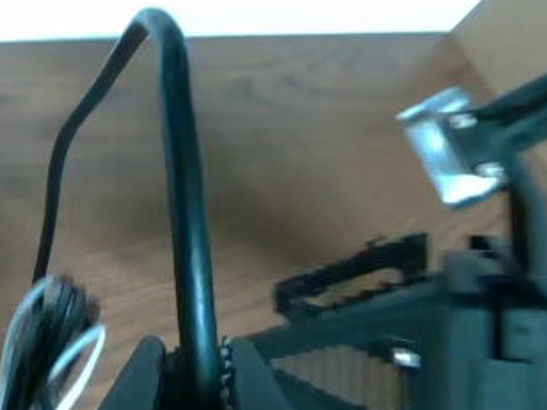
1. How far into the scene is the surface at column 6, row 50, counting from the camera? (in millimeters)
About 497 millimeters.
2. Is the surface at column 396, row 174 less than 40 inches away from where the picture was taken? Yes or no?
Yes.
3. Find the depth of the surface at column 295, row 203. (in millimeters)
About 594 millimeters.
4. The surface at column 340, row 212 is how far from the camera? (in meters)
About 0.623 meters.
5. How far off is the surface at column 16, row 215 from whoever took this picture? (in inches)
About 16.9 inches.
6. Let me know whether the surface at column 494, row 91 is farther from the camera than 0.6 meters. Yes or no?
Yes.
